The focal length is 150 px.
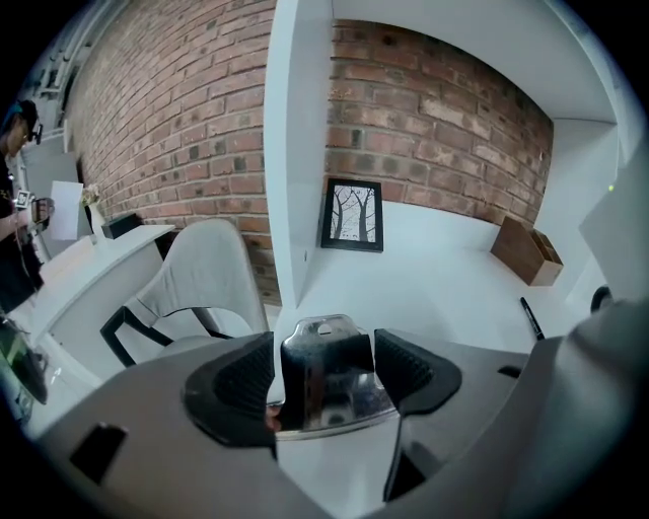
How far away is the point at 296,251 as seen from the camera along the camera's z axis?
0.459ft

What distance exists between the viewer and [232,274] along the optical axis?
1.202ft

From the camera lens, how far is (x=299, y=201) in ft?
0.434

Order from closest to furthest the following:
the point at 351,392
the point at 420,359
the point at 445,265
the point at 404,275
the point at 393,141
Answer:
the point at 420,359, the point at 351,392, the point at 404,275, the point at 445,265, the point at 393,141

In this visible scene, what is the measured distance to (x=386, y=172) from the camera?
13.34 inches

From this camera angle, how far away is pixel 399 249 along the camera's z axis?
292 mm

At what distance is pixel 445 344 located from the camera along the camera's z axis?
6.5cm

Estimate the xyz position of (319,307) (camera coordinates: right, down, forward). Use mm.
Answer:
(-6, 54, 163)

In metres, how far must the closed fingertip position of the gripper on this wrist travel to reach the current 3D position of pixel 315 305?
0.059

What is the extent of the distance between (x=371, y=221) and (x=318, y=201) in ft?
0.346

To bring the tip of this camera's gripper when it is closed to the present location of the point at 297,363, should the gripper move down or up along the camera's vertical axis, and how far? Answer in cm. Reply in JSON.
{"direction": "down", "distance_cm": 1.8}

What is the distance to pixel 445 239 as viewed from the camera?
1.081 feet

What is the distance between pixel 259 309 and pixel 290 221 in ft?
0.875

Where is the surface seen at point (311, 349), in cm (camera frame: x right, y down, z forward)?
(-0.9, 6.1, 9.4)

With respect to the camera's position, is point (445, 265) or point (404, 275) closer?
point (404, 275)

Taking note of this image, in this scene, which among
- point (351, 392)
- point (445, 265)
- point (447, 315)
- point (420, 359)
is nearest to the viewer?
point (420, 359)

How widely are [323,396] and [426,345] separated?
7.4cm

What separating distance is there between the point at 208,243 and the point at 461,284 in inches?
22.41

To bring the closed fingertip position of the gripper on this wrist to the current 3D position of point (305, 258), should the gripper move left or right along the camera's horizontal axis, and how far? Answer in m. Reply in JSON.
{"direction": "left", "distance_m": 0.033}

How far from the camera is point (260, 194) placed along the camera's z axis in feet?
1.298

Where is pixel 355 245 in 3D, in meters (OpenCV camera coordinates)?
(0.053, -0.023, 0.271)

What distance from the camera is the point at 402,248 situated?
0.977ft

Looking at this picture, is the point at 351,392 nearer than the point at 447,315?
Yes

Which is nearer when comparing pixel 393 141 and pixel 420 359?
pixel 420 359

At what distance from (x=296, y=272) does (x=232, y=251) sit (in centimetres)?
28.5

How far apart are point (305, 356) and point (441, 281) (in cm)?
23.1

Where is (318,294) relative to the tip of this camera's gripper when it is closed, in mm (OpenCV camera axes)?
(-16, -10, 70)
